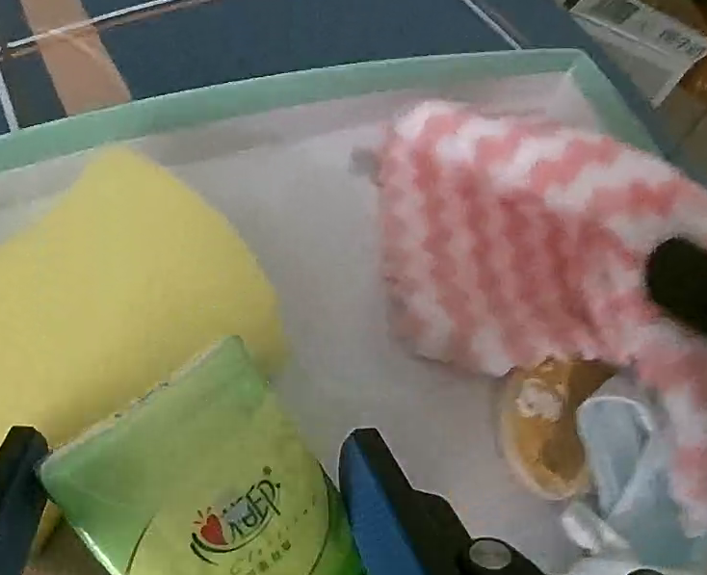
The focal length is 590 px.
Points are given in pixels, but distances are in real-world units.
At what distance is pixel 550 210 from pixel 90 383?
0.431ft

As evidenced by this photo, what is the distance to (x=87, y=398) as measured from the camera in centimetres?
11.9

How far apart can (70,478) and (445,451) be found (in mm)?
115

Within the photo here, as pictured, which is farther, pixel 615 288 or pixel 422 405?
pixel 422 405

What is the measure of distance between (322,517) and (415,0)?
0.26m

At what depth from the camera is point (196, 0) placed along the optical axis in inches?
9.42

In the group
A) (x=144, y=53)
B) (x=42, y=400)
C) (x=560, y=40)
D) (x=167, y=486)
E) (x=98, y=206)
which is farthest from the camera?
(x=560, y=40)

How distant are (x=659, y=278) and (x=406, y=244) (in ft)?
0.28

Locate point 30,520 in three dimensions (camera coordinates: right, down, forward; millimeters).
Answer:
(-56, 43, 89)

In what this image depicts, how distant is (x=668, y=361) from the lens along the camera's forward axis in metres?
0.15

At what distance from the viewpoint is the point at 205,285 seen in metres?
0.14

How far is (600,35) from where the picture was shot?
552 millimetres

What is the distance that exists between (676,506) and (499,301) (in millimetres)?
86

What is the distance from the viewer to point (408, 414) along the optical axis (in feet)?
0.57

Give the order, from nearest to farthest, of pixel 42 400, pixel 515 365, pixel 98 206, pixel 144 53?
pixel 42 400 → pixel 98 206 → pixel 515 365 → pixel 144 53

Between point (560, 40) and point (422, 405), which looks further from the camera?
point (560, 40)

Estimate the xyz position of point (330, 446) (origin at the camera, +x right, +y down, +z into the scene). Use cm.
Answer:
(-0.5, 4.4, 16.1)

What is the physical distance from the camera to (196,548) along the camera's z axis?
9.4 centimetres

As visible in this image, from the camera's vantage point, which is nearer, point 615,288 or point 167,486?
point 167,486

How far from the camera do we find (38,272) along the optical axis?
12.7cm

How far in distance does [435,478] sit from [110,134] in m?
0.14

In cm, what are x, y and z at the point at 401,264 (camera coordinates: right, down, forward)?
(1.6, -0.7, 19.3)

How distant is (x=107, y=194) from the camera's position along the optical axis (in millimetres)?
143
